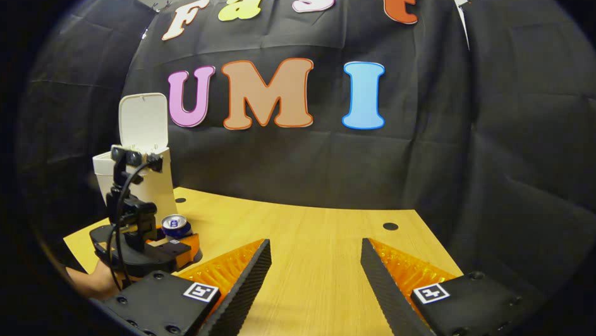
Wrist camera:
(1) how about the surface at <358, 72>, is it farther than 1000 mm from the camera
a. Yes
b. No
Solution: b.
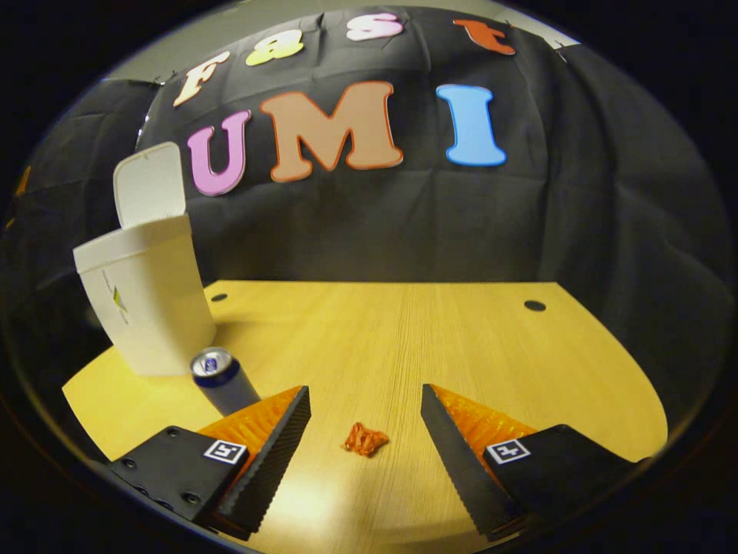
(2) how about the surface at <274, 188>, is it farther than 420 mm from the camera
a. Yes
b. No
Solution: a.
